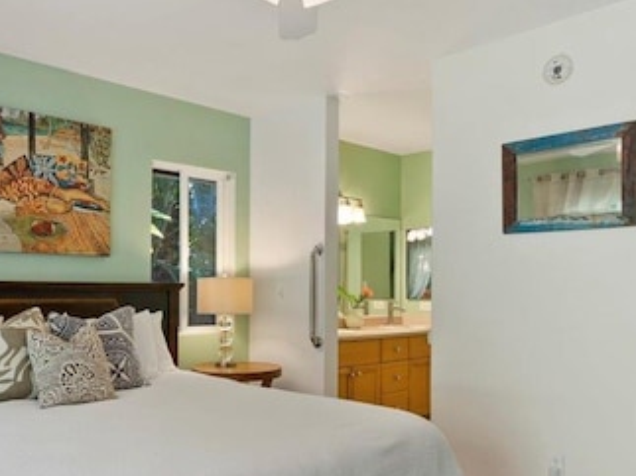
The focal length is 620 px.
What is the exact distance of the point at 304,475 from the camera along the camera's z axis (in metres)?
1.85

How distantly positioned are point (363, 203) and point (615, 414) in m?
3.19

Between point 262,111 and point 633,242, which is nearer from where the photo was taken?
point 633,242

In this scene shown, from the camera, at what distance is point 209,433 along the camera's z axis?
2.04 metres

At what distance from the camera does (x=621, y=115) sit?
3099mm

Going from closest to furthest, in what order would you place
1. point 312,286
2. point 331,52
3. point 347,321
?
point 331,52 < point 312,286 < point 347,321

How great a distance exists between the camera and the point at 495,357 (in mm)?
3421

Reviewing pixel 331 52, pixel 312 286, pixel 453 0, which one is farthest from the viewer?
pixel 312 286

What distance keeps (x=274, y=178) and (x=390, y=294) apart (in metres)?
2.04

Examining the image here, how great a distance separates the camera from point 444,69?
3.74m

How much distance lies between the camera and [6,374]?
8.05 ft

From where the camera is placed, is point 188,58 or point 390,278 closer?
point 188,58

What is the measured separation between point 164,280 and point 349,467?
253 cm

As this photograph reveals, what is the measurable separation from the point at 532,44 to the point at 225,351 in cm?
257

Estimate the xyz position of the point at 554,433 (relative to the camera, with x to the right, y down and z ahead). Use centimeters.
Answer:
(115, 98, 318)

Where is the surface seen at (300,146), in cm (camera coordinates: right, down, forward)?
(-15, -64, 451)

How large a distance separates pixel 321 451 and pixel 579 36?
95.0 inches

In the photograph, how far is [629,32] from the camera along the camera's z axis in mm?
3108

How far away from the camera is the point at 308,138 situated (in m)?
4.46

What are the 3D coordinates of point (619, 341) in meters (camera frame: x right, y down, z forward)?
(1.37, 0.49, 3.04)

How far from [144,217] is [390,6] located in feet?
6.55

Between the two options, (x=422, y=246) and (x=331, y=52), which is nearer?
(x=331, y=52)

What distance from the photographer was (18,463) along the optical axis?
5.27 feet
